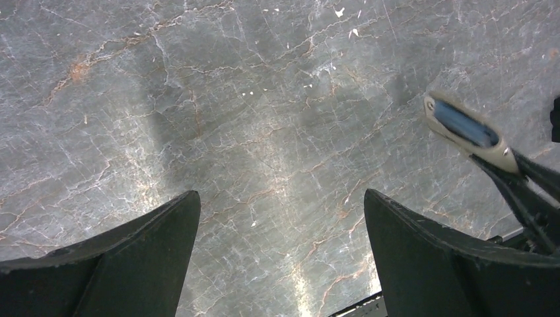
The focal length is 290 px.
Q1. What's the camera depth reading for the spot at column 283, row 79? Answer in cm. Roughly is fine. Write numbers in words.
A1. Twenty-seven centimetres

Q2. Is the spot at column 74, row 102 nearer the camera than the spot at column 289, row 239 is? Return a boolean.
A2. True

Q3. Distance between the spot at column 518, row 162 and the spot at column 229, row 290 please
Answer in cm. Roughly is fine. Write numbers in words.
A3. Twenty-nine centimetres

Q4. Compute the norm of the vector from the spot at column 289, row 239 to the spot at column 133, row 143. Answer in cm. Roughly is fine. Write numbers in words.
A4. Eighteen centimetres

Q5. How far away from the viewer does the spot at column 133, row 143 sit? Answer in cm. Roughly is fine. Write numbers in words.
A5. Twenty-four centimetres

